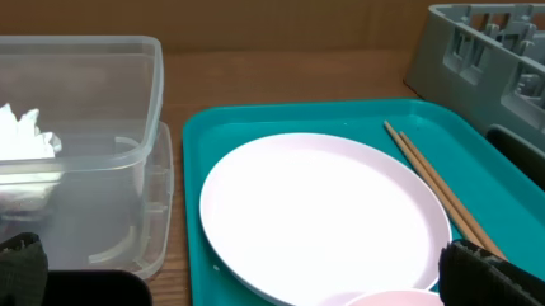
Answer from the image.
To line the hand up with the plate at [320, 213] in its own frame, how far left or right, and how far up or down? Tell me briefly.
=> Go 6.1 centimetres right and 14.8 centimetres down.
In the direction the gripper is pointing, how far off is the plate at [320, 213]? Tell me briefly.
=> I'd say 19.0 centimetres.
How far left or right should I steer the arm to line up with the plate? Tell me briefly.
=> Looks like 6.1 centimetres right.
